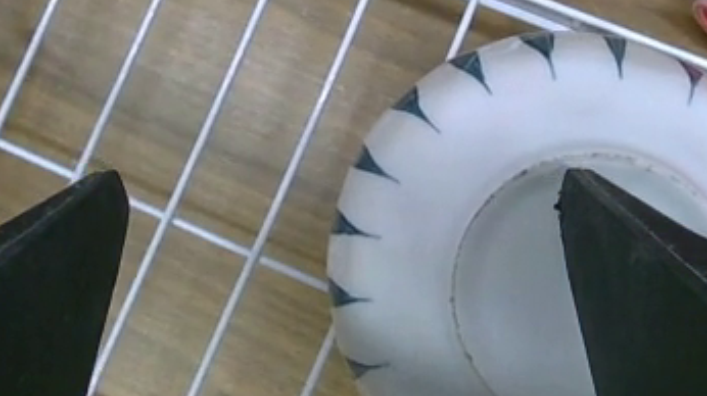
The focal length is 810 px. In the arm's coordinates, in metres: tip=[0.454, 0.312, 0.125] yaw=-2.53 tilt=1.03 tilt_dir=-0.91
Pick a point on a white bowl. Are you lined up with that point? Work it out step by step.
White bowl: pixel (450, 290)
Going straight down, the gripper lands at: (348, 193)
Error right in the image ≈ 0.021 m
Error up in the image ≈ -0.019 m
Image right, in the arm's axes = (cos(yaw), sin(yaw)) = (cos(-2.53), sin(-2.53)) = (-0.819, -0.574)
Image up, in the arm's axes = (-sin(yaw), cos(yaw)) = (0.574, -0.819)
Move = error right * image right + error up * image up = 0.021 * (-0.819, -0.574) + (-0.019) * (0.574, -0.819) = (-0.028, 0.004) m
Target = tip + move = (0.454, 0.312) + (-0.028, 0.004) = (0.426, 0.316) m
Length of the move = sqrt((-0.028)^2 + 0.004^2) = 0.028 m
Lined up (within 0.02 m)? 0.028 >= 0.02, so no
